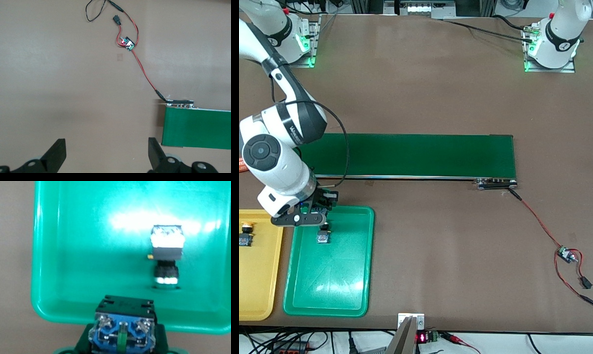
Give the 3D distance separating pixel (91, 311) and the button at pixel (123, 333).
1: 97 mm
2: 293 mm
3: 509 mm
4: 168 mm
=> 4
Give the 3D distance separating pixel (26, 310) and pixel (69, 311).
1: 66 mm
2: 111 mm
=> 1
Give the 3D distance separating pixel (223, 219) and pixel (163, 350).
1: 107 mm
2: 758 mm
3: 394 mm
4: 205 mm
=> 4
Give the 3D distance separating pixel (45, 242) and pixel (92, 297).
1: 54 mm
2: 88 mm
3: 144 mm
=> 2
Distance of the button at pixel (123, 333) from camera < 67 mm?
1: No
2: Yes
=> 1
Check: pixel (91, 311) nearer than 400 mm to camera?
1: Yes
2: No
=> 1
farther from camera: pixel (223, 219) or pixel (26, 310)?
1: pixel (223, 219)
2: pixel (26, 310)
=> 2
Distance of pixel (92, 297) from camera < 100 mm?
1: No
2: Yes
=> 1
